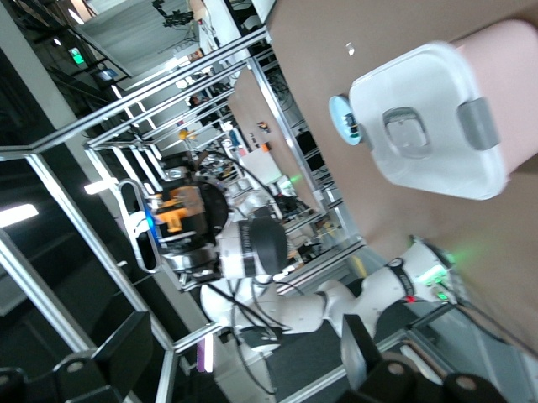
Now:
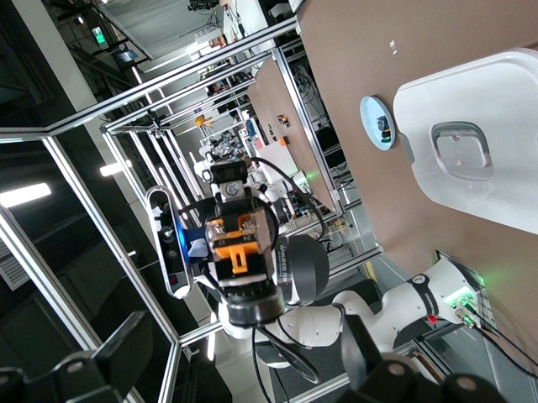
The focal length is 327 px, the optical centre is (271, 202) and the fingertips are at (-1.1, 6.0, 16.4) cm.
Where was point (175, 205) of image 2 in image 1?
[143, 194]
